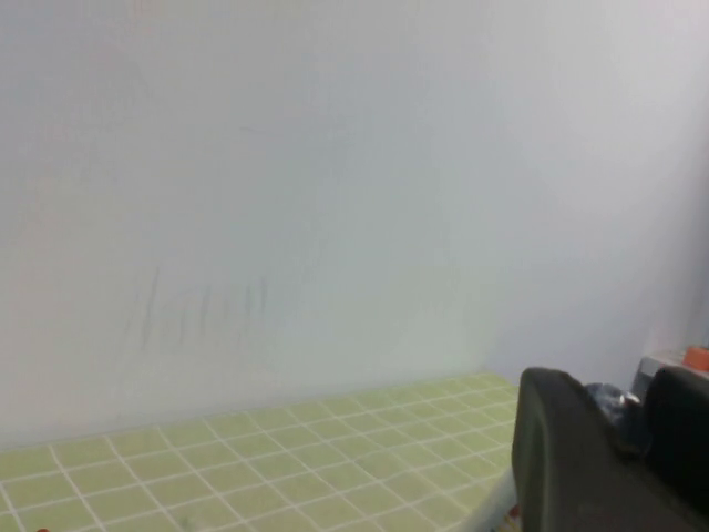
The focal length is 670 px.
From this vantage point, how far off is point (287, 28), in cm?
Somewhere near 60.7 cm.
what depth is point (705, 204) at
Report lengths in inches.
Roughly 48.0 in from the viewpoint.
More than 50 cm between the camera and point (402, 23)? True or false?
True
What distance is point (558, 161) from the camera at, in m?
About 0.909 m from the camera.
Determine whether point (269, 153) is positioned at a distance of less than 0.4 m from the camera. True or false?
False
